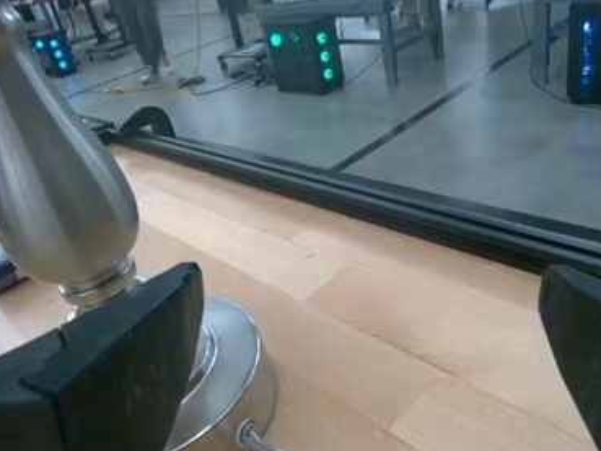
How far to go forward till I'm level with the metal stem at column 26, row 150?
I'd say 10.5 centimetres.
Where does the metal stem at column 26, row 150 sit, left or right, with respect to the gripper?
Left, that's it.
